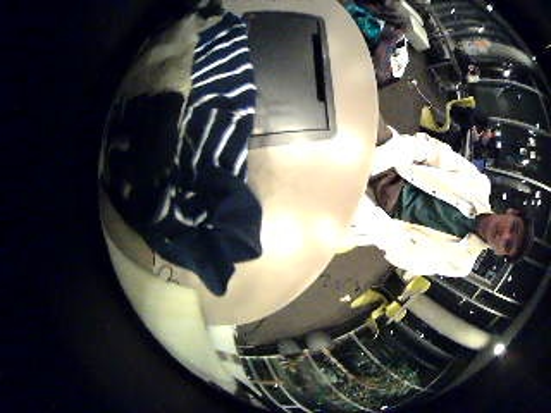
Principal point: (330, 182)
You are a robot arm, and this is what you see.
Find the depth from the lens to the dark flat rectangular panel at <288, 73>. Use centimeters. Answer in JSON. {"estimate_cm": 12.6}
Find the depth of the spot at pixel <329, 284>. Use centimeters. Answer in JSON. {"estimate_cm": 135.8}
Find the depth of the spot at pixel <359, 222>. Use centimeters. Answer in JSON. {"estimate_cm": 40.4}
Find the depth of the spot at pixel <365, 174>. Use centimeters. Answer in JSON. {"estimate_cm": 22.0}
